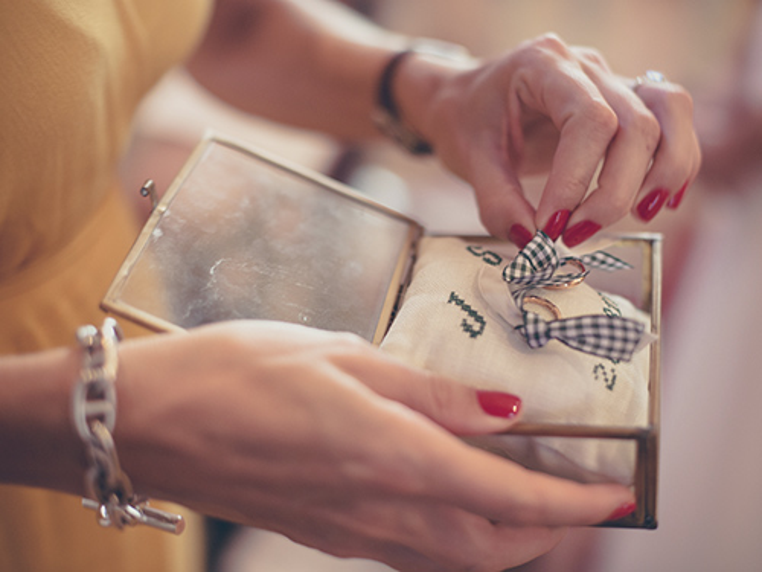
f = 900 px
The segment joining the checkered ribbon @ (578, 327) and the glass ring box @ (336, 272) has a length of 4 inches.
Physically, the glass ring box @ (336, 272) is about 7 inches in length.
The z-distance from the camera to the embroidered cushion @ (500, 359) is 11 inches.
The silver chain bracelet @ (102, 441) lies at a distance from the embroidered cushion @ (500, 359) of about 5 inches.
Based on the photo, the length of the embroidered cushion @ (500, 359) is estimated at 4 inches.
